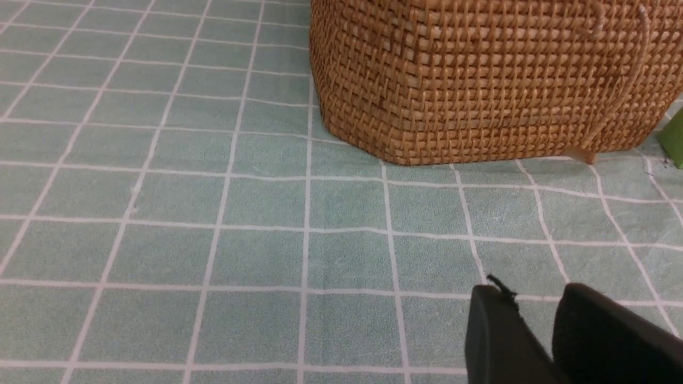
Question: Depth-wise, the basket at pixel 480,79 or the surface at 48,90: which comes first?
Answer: The basket at pixel 480,79 is closer to the camera.

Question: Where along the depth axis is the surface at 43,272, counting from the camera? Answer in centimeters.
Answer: It's about 22.6 cm away.

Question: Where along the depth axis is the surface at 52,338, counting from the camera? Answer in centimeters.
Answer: 20.4 cm.

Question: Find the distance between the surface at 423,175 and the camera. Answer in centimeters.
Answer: 30.9 cm or so.

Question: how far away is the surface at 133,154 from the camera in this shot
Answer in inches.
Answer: Somewhere near 11.4 in.

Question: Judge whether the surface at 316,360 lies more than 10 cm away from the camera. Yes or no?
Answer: yes

